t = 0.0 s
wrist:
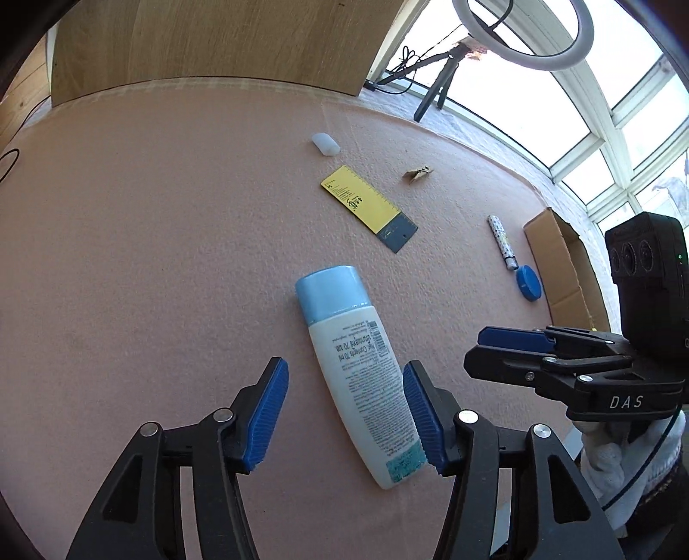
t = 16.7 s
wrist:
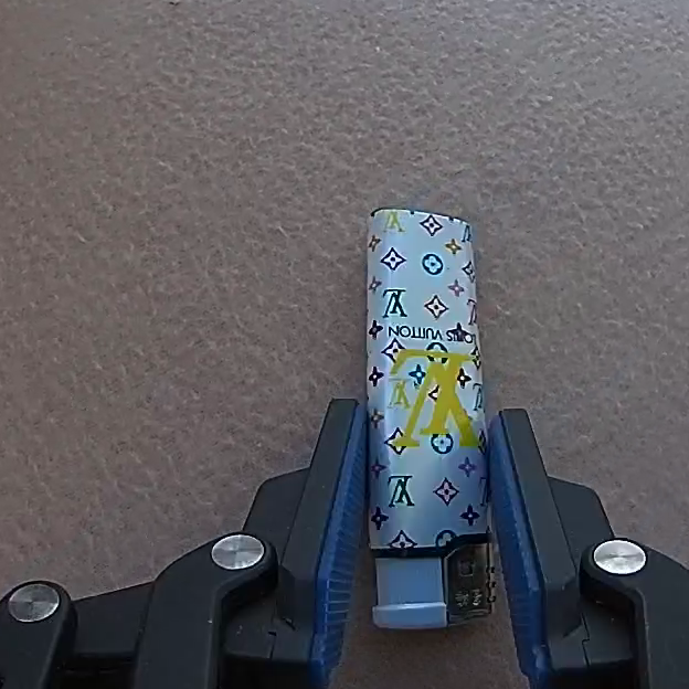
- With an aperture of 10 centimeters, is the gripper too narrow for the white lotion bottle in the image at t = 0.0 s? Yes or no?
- No.
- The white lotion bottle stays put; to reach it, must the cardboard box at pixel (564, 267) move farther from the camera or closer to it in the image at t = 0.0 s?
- Closer.
